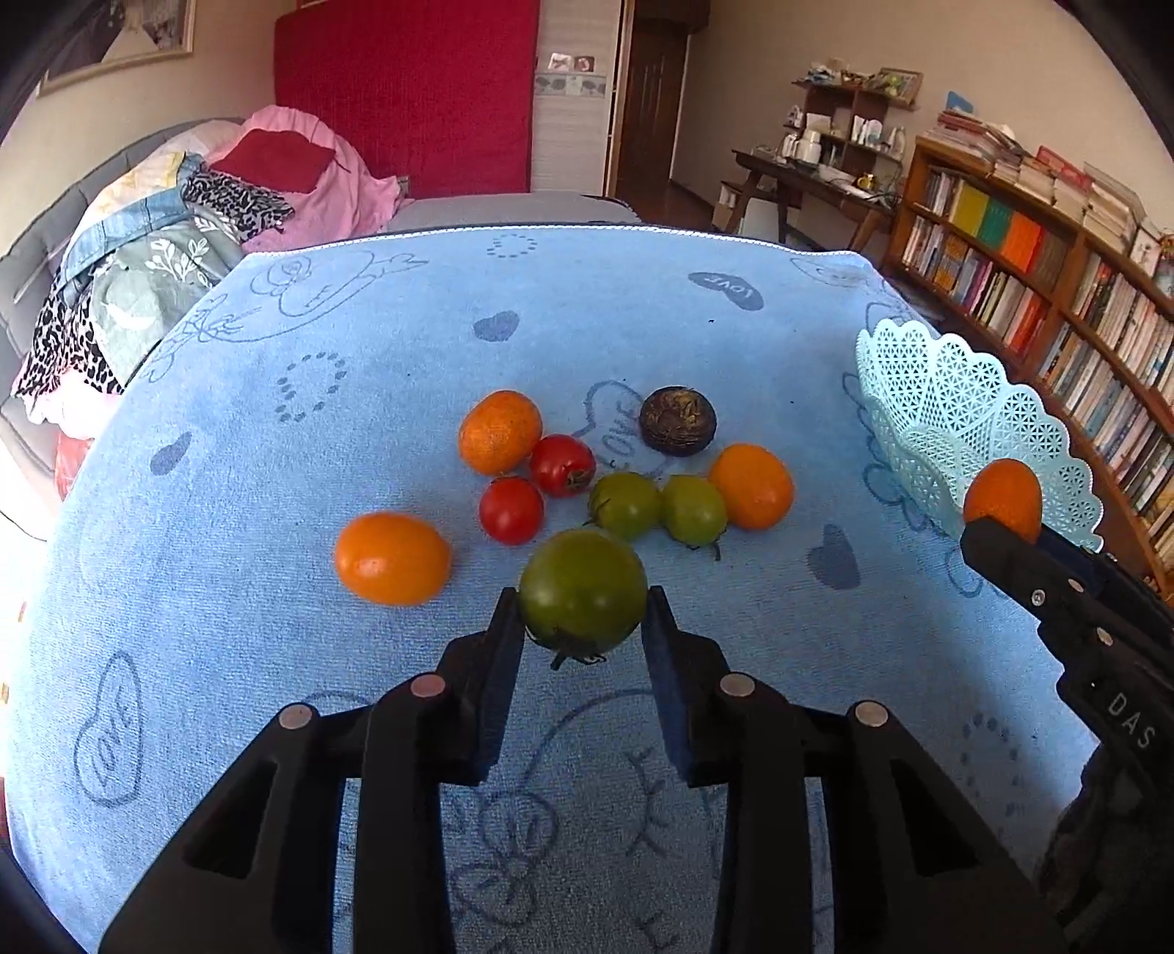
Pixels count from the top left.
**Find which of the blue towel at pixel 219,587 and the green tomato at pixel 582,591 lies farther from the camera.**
Looks like the blue towel.

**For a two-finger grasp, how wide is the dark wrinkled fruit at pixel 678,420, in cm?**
Around 4.0 centimeters, I'd say.

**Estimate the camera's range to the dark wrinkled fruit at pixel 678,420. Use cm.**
Roughly 21.8 centimeters from the viewpoint.

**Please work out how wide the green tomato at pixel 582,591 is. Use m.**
Around 0.032 meters, I'd say.

